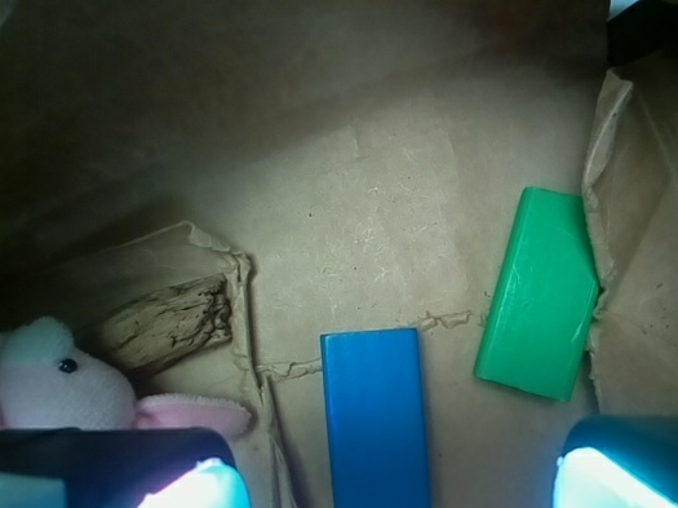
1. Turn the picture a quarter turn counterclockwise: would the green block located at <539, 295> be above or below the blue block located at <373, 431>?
above
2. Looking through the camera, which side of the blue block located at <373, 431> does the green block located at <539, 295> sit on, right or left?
right
